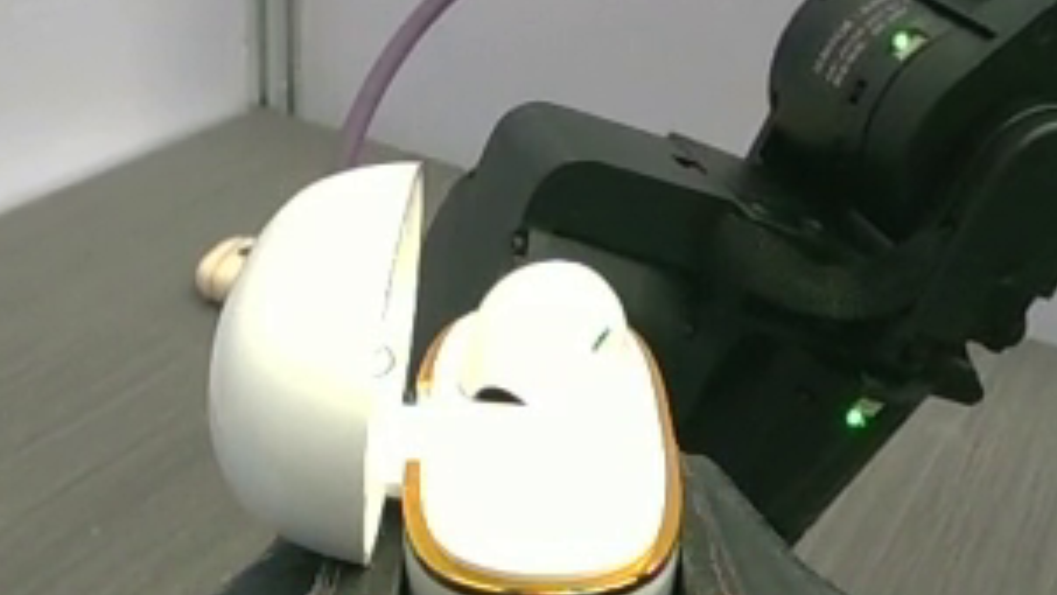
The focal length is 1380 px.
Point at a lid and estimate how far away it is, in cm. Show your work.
Location: (313, 330)
Endpoints: (213, 344), (405, 366)
Apparent size = √((405 − 213)² + (366 − 344)²) = 193 px
Physical size ≈ 1.5 cm
Depth = focal length × physical size ÷ apparent size = 1380 × 1.5 ÷ 193 = 10.7 cm
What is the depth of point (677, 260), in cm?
29.5
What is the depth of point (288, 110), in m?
1.040
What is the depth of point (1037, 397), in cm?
72.6
